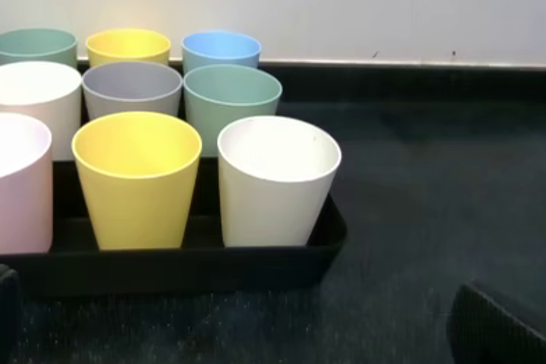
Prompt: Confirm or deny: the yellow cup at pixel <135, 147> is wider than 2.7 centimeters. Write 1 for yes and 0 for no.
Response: 1

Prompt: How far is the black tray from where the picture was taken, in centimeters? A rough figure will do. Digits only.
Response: 26

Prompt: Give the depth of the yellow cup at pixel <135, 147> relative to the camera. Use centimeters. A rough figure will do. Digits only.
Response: 30

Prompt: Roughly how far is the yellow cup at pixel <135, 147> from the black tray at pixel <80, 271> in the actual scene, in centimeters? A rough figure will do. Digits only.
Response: 9

